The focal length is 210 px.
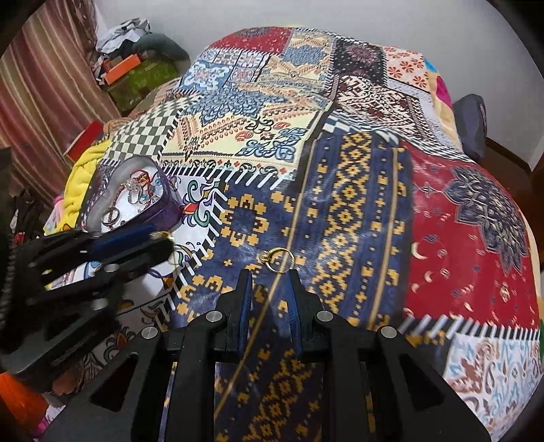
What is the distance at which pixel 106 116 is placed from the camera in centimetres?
121.1

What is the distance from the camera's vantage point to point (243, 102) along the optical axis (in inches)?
8.50

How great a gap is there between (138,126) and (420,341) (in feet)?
1.271

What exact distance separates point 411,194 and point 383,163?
1.34 inches

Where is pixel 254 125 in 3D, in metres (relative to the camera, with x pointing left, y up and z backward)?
(0.011, 0.099, -0.193)

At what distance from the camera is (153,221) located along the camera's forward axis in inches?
6.00

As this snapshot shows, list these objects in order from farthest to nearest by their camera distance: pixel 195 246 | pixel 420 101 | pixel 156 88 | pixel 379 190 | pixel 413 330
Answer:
pixel 156 88 → pixel 420 101 → pixel 195 246 → pixel 379 190 → pixel 413 330

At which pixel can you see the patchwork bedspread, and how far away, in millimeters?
(340,169), 152 millimeters

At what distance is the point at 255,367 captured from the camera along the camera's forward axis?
115 millimetres

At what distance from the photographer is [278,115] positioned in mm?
199

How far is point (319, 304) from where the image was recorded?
0.295ft

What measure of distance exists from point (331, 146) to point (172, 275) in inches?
6.43

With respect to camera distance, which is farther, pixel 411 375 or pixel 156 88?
pixel 156 88

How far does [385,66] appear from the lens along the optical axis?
1.169 feet

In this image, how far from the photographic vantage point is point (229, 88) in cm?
26.5

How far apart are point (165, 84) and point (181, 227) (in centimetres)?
111.1

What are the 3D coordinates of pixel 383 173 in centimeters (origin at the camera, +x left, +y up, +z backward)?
(-9.1, 4.0, -14.1)

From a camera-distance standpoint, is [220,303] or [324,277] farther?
[324,277]

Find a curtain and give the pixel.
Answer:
[40, 85]
